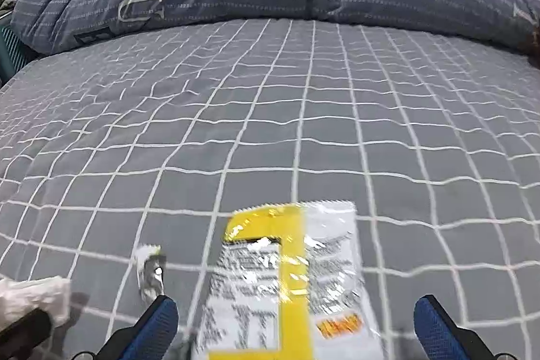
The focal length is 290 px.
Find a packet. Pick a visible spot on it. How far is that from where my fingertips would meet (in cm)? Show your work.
Where the fingertips would meet: pixel (300, 299), depth ≈ 12.9 cm
Packet: pixel (286, 303), depth ≈ 13.6 cm
Ahead = object depth − fingertip depth = 13.6 − 12.9 = 0.7 cm
Right of the fingertips ≈ -0.7 cm
Down from the fingertips ≈ 0.4 cm
Distance = √(ahead² + right² + down²) = √(0.7² + (-0.7)² + 0.4²) = 1.1 cm
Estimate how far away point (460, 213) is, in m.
0.183
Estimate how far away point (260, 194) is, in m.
0.189
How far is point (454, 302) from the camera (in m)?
0.143
